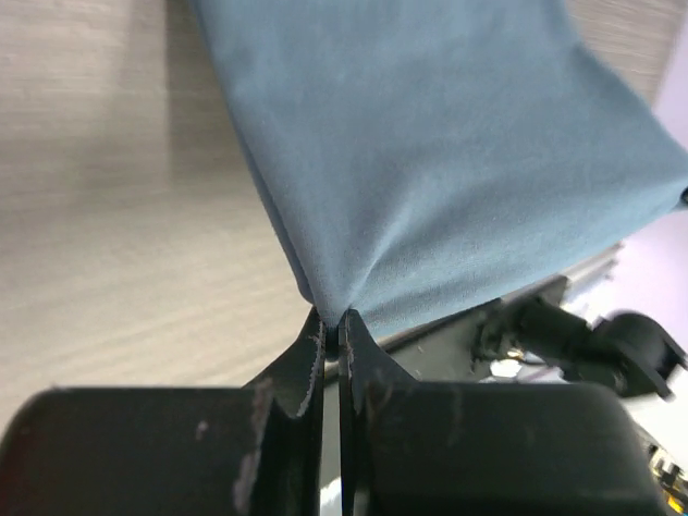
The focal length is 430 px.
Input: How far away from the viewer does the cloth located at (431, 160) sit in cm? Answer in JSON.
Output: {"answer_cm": 19}
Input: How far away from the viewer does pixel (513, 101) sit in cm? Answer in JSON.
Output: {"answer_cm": 23}
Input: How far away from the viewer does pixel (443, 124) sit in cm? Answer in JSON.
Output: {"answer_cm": 21}
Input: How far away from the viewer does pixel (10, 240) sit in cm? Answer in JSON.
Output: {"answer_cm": 16}
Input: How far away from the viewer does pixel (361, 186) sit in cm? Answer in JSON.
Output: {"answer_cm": 17}
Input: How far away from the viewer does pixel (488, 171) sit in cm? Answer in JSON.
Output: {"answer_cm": 20}
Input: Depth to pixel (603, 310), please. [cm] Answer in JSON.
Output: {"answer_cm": 74}
